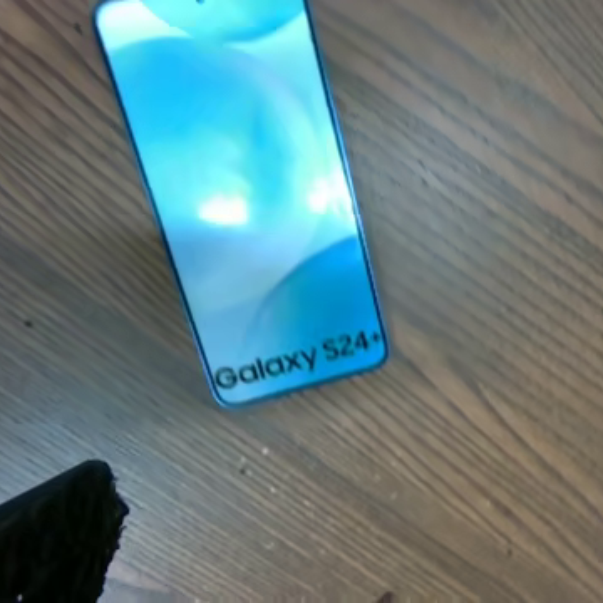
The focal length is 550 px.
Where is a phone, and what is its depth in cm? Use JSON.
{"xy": [218, 76], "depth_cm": 19.7}
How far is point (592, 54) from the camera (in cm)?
23.2
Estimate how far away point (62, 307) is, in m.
0.212
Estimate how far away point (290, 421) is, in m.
0.241
